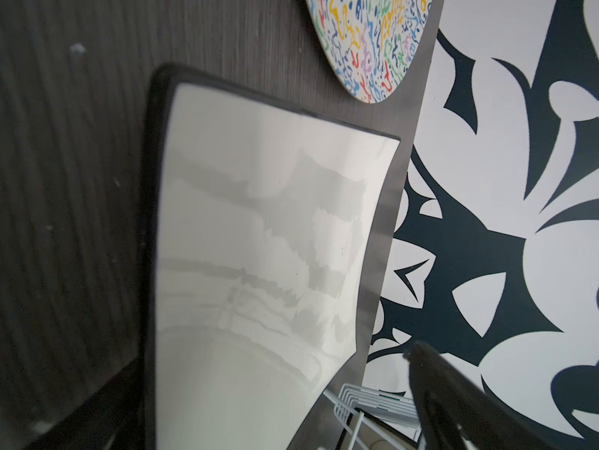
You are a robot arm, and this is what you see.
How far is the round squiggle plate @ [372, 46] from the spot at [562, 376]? Estimated: 526 millimetres.
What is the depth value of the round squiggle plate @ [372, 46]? Its depth is about 196 millimetres.
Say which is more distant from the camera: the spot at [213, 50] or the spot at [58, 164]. The spot at [213, 50] is the more distant one.
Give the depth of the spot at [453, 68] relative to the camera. Its depth is about 382 millimetres.
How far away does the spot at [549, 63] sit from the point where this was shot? 331 millimetres from the camera.
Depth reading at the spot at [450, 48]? Looks like 377 millimetres.
